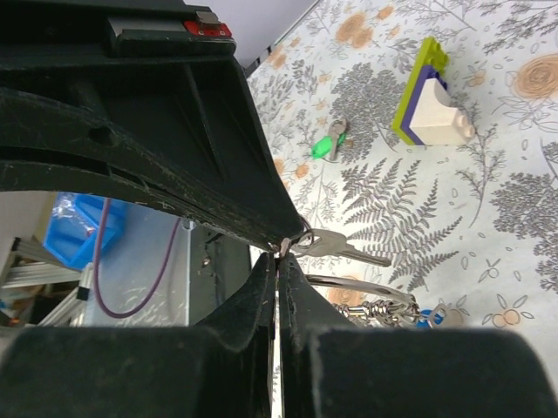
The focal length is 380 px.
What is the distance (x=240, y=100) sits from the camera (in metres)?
0.159

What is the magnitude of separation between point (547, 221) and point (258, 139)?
0.211 meters

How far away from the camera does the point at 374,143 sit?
1.276ft

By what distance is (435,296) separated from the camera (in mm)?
281

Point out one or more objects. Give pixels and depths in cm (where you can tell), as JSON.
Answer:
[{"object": "keyring", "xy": [360, 286]}, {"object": "green key", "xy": [323, 148], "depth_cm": 44.1}, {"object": "silver key", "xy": [338, 247], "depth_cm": 16.8}, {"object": "yellow-white-purple wedge block", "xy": [428, 96], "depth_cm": 32.0}]

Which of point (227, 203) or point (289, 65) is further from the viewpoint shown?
point (289, 65)

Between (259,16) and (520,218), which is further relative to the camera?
(259,16)

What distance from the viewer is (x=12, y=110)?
0.360ft

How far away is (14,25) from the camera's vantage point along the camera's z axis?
11.7cm

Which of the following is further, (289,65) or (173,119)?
(289,65)

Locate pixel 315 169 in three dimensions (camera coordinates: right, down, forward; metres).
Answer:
(0.042, -0.046, 0.439)

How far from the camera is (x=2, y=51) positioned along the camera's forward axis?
11.2cm

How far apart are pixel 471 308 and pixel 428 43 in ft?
0.778

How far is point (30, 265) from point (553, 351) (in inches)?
109.19

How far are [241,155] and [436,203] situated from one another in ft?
0.702

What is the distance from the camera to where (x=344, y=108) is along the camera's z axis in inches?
17.54

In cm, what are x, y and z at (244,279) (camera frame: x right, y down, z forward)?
(-4.1, 8.5, 45.1)

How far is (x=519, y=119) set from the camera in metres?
0.289
